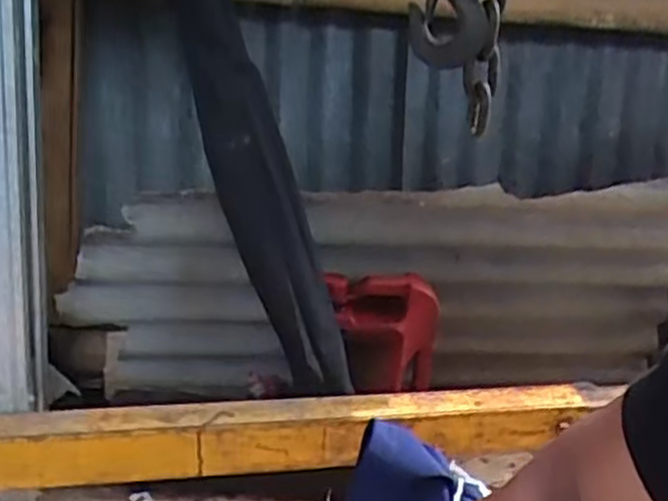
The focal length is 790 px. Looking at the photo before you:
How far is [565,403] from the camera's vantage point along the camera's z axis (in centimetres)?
113.9

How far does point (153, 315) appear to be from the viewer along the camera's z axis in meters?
1.306

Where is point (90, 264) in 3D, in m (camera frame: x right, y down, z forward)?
(-0.371, 0.021, 1.225)

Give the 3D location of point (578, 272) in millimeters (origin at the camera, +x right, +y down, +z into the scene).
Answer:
(404, 36, 1290)

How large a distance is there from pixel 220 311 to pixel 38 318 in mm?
322

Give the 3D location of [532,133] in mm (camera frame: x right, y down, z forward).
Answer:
(349, -205, 1377)

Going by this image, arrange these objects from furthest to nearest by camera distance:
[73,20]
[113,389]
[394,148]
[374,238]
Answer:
1. [394,148]
2. [113,389]
3. [374,238]
4. [73,20]

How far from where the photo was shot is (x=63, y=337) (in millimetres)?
1320

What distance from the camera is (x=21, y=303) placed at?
1008 millimetres

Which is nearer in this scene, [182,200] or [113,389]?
[182,200]

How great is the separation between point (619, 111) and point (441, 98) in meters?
0.323

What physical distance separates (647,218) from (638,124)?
0.795ft

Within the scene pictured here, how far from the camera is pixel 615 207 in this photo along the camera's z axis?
1.236 meters

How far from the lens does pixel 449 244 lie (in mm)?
1238

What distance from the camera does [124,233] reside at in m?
1.189

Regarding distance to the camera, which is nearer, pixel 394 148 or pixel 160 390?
pixel 160 390

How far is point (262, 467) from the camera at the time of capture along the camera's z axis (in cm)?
104.7

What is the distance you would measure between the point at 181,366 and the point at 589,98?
0.849 meters

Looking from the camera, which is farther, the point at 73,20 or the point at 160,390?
the point at 160,390

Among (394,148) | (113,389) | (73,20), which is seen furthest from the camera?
(394,148)

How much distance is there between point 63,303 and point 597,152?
95.1cm

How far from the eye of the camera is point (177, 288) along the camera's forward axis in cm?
127.7

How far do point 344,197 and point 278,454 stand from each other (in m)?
0.374
